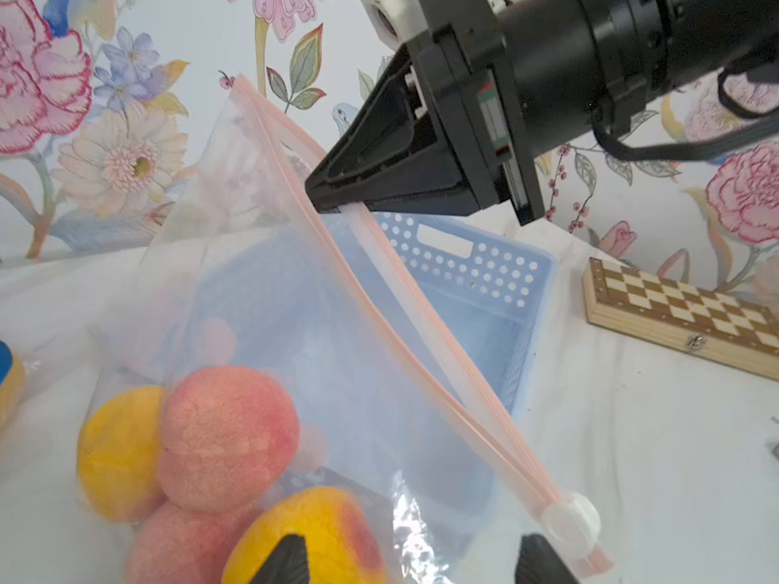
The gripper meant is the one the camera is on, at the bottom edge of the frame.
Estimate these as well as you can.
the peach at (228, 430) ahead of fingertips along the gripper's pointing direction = 8.6 centimetres
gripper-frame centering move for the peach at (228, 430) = Left 7.8 centimetres and down 4.1 centimetres
